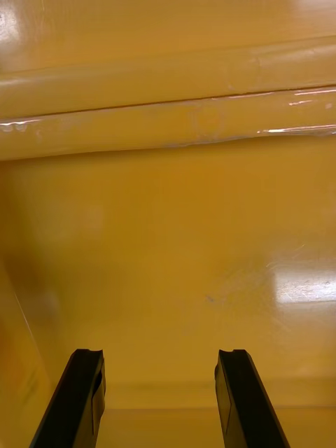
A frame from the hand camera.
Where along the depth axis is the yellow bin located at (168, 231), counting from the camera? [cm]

19.5

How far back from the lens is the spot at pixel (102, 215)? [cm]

19.2

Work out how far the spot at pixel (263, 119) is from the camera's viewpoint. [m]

0.104

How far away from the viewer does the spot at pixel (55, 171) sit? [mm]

180

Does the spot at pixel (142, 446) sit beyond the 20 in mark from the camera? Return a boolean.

False

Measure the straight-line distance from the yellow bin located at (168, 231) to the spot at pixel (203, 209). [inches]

1.1

